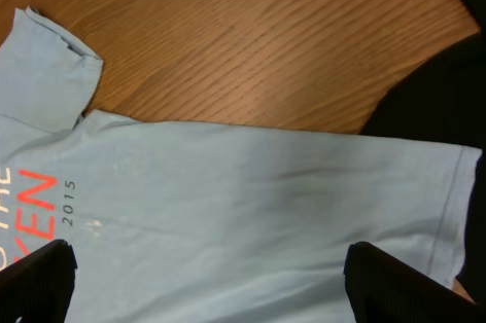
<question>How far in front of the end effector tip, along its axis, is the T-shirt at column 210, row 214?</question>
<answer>0.242 metres</answer>
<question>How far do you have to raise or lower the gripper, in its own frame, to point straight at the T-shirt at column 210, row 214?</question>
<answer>0.171 metres down</answer>
